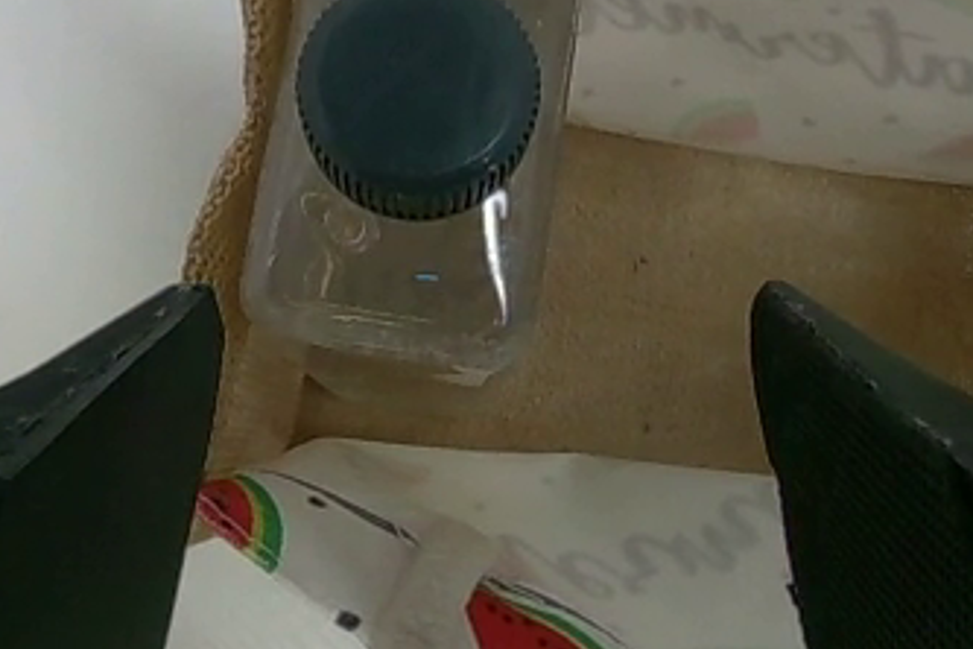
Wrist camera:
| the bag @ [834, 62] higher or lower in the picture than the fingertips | higher |
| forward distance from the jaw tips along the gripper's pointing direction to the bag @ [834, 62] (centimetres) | 10 |
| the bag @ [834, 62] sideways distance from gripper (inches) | right 3 |
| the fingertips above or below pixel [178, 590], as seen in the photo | above |
